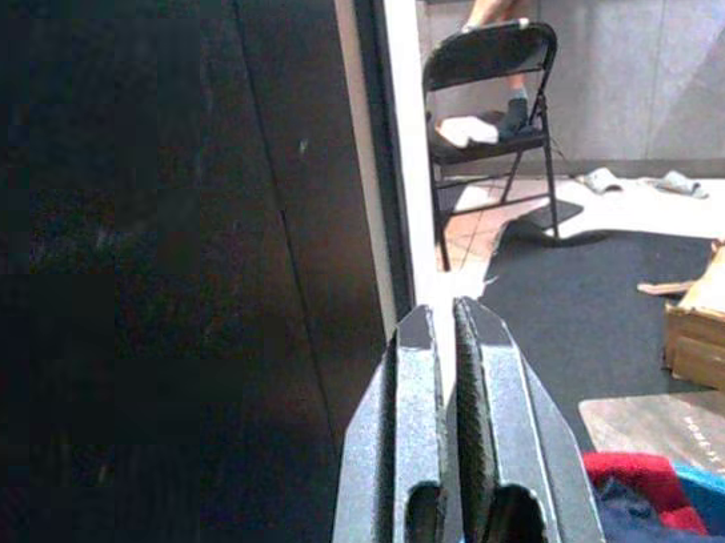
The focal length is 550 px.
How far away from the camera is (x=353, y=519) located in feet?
0.229

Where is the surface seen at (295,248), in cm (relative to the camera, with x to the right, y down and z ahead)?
(-3.1, -1.1, 25.7)

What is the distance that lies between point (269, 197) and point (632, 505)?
394 millimetres

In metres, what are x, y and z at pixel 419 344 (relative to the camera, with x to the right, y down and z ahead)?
(0.010, 0.012, 0.093)

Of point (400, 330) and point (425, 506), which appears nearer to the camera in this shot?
point (425, 506)

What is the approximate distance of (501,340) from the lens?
9.0cm

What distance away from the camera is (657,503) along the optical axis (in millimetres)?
447

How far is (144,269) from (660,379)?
133.4 centimetres

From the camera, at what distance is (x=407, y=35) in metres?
1.117

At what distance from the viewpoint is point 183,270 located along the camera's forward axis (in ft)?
0.568

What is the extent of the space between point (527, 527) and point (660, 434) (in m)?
1.227

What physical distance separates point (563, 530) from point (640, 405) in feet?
4.212

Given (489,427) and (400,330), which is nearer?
(489,427)

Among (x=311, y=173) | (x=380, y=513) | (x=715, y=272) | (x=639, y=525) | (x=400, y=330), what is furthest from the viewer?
(x=715, y=272)

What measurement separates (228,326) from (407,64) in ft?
3.411

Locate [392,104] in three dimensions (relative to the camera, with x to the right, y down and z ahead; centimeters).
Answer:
(5.9, -32.7, 105.7)

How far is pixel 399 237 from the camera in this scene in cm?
118.8

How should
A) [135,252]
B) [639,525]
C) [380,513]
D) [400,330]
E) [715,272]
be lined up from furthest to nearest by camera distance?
[715,272]
[639,525]
[135,252]
[400,330]
[380,513]

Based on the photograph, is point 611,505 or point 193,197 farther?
point 611,505

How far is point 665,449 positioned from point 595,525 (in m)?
1.191

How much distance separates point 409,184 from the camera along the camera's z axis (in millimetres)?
1203

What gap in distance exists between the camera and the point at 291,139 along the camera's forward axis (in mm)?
254

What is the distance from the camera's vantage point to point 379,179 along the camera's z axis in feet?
3.629
